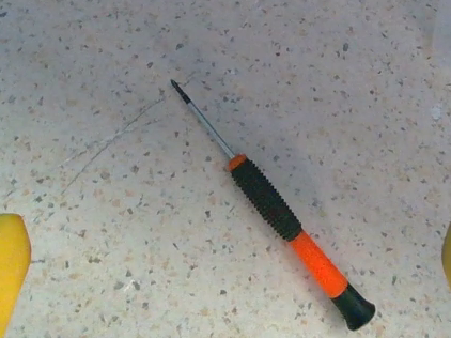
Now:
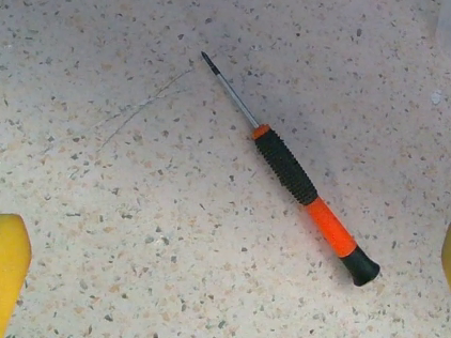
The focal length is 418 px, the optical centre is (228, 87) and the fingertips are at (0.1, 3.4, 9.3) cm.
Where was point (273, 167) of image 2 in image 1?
[252, 200]
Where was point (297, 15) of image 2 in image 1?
[276, 33]
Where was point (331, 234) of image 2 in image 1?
[321, 272]
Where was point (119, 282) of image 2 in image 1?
[86, 334]
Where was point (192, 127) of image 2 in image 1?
[164, 161]
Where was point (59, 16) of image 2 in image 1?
[22, 52]
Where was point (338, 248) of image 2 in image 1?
[328, 287]
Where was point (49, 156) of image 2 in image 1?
[12, 200]
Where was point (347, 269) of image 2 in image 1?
[339, 310]
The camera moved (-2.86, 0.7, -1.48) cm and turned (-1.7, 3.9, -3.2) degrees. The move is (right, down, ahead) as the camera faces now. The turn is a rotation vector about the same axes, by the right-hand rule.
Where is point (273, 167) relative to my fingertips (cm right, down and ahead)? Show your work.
In image 1: (252, 200)
Lens distortion: small
With the camera's turn undone = (252, 200) rotated by (1.7, -3.9, 3.2) degrees = (218, 187)
Parallax in x = 218 - 273 = -55 px
Pixels from centre = 218 - 228 = -10 px
Depth = (focal length · move right - pixels from centre · move ahead) / parallax = (418 · (-2.86) - (-10) · (-1.48)) / (-55) = (-1195.48 - 14.8) / (-55) = -1210.28 / (-55) = 22.0 cm
Right of the camera = (x - centre x) · depth / focal length = (273 - 228) · 22.0 / 418 = 2.4 cm
Down from the camera = (y - centre y) · depth / focal length = (167 - 87) · 22.0 / 418 = 4.2 cm
From the fingertips = (right, down, depth) - fingertips = (2.4, 4.2, 22.0) - (0.1, 3.4, 9.3) = (2.3, 0.8, 12.7) cm
Between the fingers? no
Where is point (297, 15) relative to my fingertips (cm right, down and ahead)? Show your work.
In image 1: (276, 33)
Lens distortion: small
With the camera's turn undone = (276, 33) rotated by (1.7, -3.9, 3.2) degrees = (251, 23)
Parallax in x = 251 - 297 = -46 px
Pixels from centre = 251 - 228 = 23 px
Depth = (focal length · move right - pixels from centre · move ahead) / parallax = (418 · (-2.86) - 23 · (-1.48)) / (-46) = (-1195.48 - (-34.04)) / (-46) = -1161.44 / (-46) = 25.2 cm
Right of the camera = (x - centre x) · depth / focal length = (297 - 228) · 25.2 / 418 = 4.2 cm
Down from the camera = (y - centre y) · depth / focal length = (15 - 87) · 25.2 / 418 = -4.3 cm
From the fingertips = (right, down, depth) - fingertips = (4.2, -4.3, 25.2) - (0.1, 3.4, 9.3) = (4.1, -7.7, 15.9) cm
Between the fingers? no
